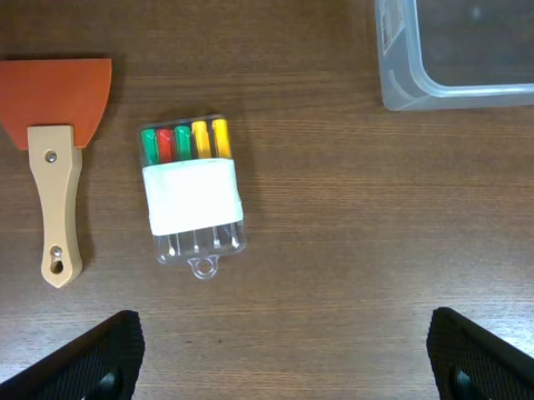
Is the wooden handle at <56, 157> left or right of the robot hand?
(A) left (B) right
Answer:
(A)
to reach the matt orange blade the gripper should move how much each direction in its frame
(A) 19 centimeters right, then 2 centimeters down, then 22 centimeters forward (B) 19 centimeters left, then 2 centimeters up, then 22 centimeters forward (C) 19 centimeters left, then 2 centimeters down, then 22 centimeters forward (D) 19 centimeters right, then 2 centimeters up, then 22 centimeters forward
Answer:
(B)
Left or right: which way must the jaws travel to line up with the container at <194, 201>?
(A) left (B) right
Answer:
(A)
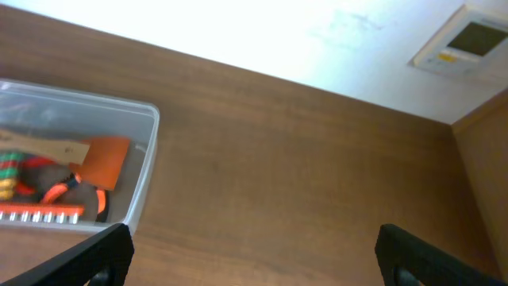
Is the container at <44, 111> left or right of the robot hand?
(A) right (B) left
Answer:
(B)
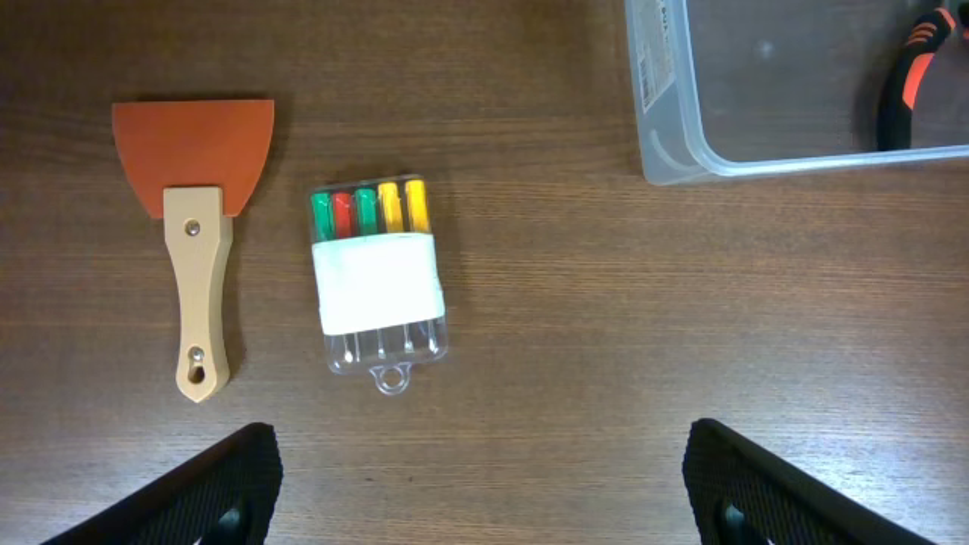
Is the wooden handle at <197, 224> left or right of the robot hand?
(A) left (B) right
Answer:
(A)
